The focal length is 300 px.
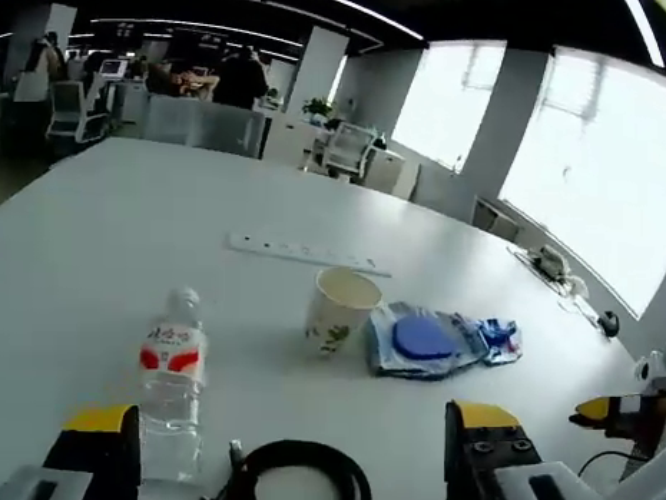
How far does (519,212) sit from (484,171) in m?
0.64

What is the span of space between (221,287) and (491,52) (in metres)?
4.00

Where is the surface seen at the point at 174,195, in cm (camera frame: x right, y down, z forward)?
(-30.3, -11.1, 52.2)

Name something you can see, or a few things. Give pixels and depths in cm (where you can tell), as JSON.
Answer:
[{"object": "white power strip", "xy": [305, 255], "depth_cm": 49.2}, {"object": "paper cup", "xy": [338, 310], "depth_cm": 27.2}, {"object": "large white table", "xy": [40, 278], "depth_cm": 22.4}, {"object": "blue packet", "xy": [434, 341], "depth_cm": 39.1}, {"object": "water bottle", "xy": [174, 381]}, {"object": "coiled black cable", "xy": [300, 497]}]

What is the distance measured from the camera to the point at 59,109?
62.98 inches

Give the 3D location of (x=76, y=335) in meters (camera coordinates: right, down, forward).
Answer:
(-0.236, 0.076, 0.198)

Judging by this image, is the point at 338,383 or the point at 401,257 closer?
the point at 338,383

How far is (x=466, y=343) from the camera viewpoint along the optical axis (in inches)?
16.41

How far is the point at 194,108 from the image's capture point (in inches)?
35.60

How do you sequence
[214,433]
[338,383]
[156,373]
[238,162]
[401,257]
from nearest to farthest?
[156,373], [214,433], [338,383], [401,257], [238,162]

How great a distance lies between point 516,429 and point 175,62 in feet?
8.82

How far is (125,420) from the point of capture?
0.236ft

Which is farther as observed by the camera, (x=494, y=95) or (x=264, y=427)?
(x=494, y=95)

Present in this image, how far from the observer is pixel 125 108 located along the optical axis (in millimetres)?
3704

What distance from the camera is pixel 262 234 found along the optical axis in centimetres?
50.4

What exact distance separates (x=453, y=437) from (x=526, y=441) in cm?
2.6

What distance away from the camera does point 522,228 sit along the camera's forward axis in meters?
2.27

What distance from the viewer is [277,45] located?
499.5cm
